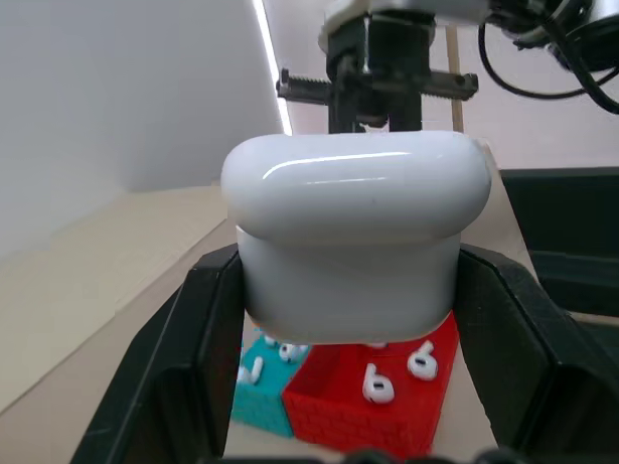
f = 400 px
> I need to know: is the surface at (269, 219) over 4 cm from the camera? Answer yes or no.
yes
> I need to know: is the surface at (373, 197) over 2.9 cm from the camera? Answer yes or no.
yes
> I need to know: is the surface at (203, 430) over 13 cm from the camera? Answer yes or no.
no
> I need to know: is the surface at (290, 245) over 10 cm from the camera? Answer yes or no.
no
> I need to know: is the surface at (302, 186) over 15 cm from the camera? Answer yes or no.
no
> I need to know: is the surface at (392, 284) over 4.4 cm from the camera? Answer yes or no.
yes
